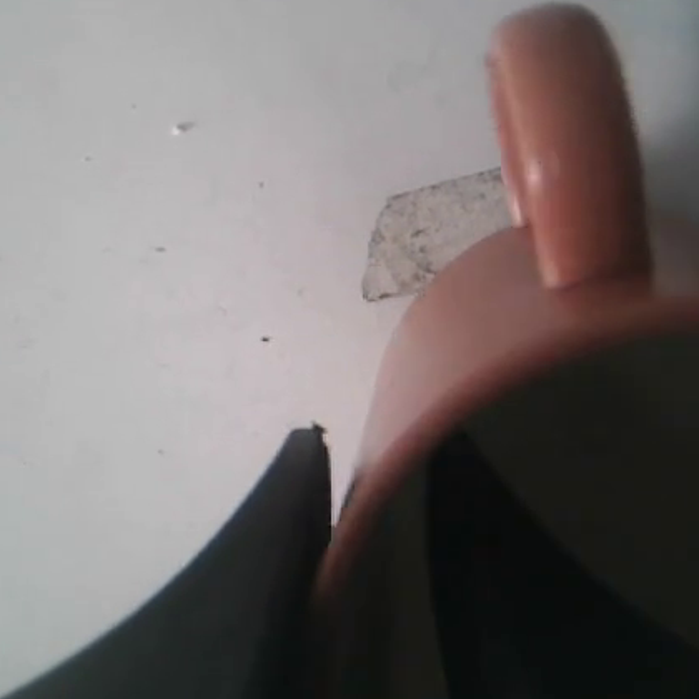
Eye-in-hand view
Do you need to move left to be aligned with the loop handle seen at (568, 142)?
No
